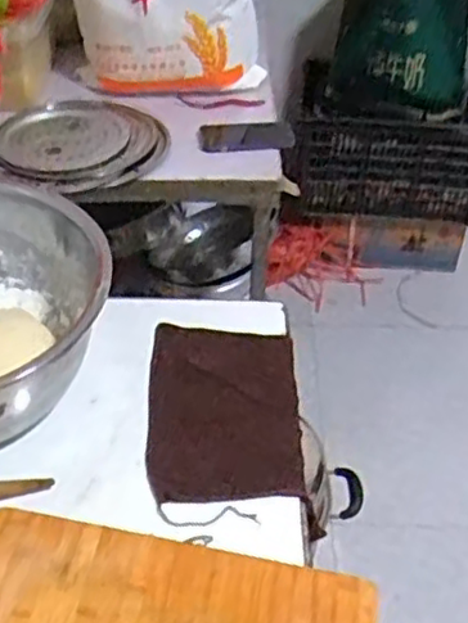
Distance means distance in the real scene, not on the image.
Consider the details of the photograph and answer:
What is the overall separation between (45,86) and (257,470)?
89.3 centimetres

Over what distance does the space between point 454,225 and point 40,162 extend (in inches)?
52.30

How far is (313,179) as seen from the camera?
2216 mm

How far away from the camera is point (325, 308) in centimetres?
226.5

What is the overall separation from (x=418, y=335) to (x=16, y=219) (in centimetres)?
133.2

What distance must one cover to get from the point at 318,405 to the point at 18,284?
3.250 feet

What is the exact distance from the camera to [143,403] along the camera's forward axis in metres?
0.922

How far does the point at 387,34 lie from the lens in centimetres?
207.1

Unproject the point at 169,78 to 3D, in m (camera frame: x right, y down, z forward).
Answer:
(-0.116, -0.411, 1.414)

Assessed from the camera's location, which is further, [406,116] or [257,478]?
[406,116]

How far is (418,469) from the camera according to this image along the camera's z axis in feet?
5.754

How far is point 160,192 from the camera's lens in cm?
128.5

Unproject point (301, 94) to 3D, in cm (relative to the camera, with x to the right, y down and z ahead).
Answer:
(17.2, -56.4, 211.3)

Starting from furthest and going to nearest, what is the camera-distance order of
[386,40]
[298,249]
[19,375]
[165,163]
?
[298,249], [386,40], [165,163], [19,375]

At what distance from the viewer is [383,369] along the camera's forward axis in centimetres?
201.6

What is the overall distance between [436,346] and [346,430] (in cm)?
39.7

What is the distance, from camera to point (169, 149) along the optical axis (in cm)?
128.9

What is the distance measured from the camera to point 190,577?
2.399ft

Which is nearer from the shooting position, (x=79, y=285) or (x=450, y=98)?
(x=79, y=285)

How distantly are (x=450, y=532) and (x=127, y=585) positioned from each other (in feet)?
3.523

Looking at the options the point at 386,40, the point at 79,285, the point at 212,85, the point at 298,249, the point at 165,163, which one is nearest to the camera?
the point at 79,285

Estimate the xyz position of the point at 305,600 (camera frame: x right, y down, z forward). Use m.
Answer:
(0.062, 0.257, 0.720)

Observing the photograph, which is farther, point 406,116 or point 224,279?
point 406,116
